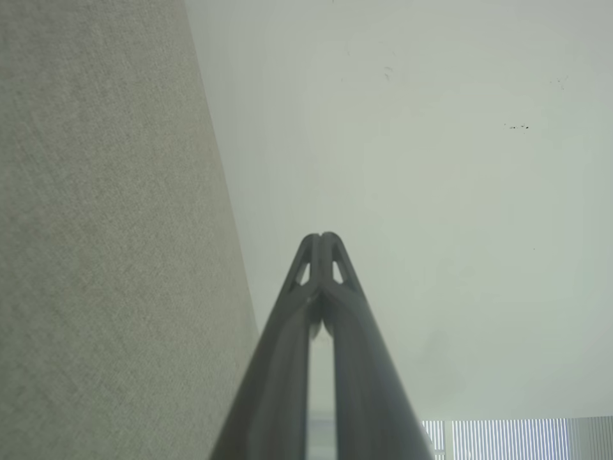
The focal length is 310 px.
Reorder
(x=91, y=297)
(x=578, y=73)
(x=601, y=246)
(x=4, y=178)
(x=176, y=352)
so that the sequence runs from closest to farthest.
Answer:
(x=4, y=178), (x=91, y=297), (x=176, y=352), (x=578, y=73), (x=601, y=246)

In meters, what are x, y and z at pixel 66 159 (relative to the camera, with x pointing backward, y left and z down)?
(-0.170, 0.126, -0.037)

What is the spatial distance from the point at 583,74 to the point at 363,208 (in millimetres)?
464

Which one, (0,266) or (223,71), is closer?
(0,266)

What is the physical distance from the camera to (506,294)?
2.555ft

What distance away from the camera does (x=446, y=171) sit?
607 mm

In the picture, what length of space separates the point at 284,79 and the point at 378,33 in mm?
170

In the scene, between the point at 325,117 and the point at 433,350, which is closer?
the point at 325,117

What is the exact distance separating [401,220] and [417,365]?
1.870 feet

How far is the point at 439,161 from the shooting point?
1.958 ft

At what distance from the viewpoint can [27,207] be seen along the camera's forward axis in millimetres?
151

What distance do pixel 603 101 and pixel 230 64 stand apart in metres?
0.667

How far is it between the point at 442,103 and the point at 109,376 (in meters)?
0.586

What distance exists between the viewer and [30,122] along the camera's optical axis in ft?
0.494

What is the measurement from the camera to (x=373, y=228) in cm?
69.5

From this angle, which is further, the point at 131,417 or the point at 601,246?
the point at 601,246

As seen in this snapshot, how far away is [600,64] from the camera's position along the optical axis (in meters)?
0.464

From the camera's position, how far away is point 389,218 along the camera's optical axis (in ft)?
2.221

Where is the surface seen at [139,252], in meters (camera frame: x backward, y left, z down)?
(-0.230, 0.117, 0.016)

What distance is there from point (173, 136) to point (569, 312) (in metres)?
1.032

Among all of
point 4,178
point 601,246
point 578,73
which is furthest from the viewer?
point 601,246

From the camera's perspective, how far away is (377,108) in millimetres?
546

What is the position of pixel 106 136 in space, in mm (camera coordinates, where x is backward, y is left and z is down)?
(-198, 122, -57)
